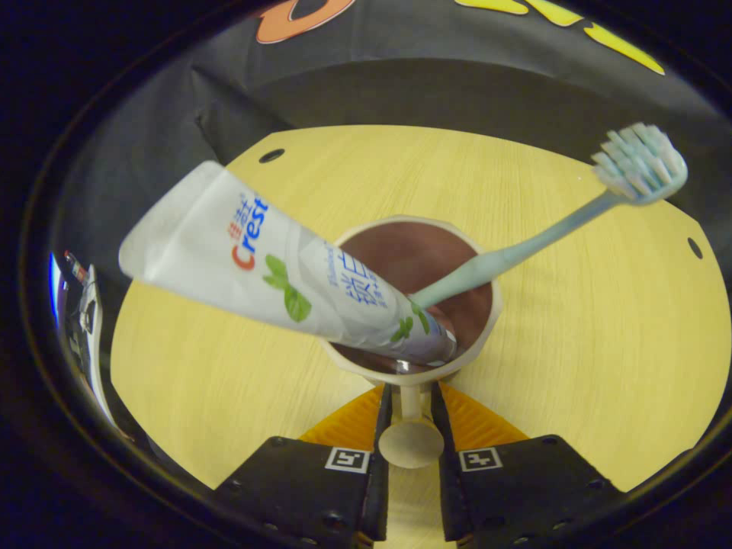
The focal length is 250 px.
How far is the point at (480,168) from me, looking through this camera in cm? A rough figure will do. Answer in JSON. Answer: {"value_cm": 29}
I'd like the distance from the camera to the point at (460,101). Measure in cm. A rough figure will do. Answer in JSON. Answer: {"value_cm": 27}
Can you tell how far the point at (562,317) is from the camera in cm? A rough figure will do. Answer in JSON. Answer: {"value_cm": 16}
